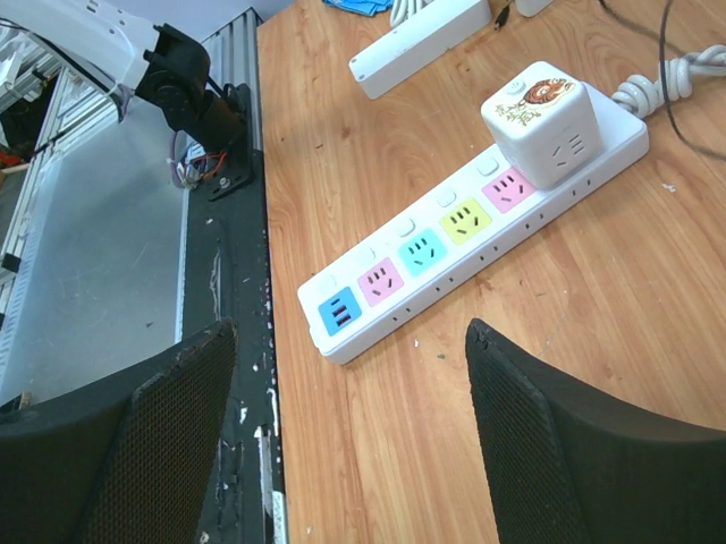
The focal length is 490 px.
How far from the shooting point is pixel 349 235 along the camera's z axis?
482 mm

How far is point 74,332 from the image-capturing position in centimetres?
64.8

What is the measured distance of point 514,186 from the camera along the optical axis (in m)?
0.376

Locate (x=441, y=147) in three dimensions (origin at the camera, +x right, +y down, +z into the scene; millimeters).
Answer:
(77, -121, 473)

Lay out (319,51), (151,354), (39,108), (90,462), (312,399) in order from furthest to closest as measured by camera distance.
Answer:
1. (39,108)
2. (319,51)
3. (151,354)
4. (312,399)
5. (90,462)

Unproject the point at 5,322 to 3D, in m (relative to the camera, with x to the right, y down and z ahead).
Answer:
(-0.558, 0.079, 0.761)

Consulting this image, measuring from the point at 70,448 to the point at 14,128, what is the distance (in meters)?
1.810

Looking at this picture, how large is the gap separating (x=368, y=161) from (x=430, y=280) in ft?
0.627

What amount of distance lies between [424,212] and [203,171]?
36.7cm

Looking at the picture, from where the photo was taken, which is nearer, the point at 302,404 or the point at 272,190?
the point at 302,404

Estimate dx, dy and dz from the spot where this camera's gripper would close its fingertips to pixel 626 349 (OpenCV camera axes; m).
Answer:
(0.177, 0.032, 0.166)

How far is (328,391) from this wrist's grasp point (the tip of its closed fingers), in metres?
0.280

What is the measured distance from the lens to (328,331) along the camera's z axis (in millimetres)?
405

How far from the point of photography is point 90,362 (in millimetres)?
601

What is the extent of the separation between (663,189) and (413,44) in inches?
11.79

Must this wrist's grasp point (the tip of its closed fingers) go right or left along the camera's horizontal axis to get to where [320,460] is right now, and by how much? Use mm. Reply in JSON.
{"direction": "left", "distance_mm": 30}

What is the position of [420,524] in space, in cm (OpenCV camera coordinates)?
(3.9, 17.2, 33.2)

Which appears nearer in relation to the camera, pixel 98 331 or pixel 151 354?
pixel 151 354

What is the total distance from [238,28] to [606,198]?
2.258ft

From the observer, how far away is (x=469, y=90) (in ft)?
1.603

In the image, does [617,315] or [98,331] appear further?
[98,331]

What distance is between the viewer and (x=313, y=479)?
0.386 m

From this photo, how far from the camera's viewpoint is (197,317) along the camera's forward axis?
536mm

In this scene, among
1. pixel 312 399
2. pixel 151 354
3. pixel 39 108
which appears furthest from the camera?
pixel 39 108

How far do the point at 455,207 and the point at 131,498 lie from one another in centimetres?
34.2

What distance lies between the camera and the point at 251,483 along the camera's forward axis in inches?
16.28

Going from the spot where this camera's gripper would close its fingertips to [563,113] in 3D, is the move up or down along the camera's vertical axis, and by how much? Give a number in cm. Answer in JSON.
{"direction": "up", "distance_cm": 12.0}
